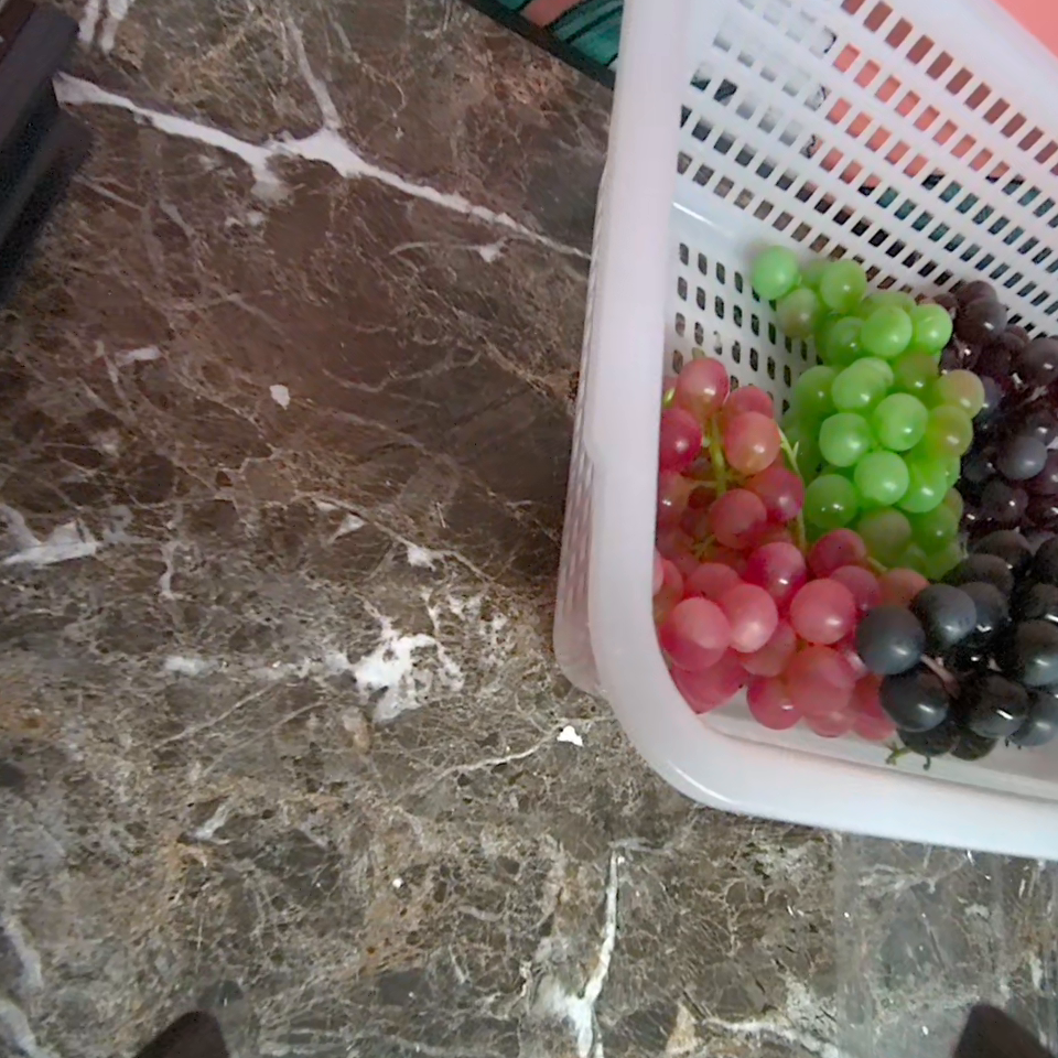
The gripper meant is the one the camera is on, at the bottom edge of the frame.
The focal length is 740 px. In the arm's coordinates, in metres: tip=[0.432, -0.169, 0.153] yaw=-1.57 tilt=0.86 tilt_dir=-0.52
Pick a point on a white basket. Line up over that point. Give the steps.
White basket: pixel (848, 120)
Going straight down, the gripper lands at: (348, 930)
Offset right in the picture ≈ 0.155 m
Offset up in the picture ≈ 0.275 m
Picture right, in the arm's axes = (cos(yaw), sin(yaw)) = (cos(-1.57), sin(-1.57)) = (0.001, -1.000)
Picture up, in the arm's axes = (-sin(yaw), cos(yaw)) = (1.000, 0.001)
Move = offset right * picture right + offset up * picture up = 0.155 * (0.001, -1.000) + 0.275 * (1.000, 0.001) = (0.275, -0.155) m
Goal = tip + move = (0.432, -0.169) + (0.275, -0.155) = (0.707, -0.324) m
Distance to move = sqrt(0.275^2 + (-0.155)^2) = 0.316 m
Lined up before moving (within 0.02 m)? 0.316 >= 0.02, so no
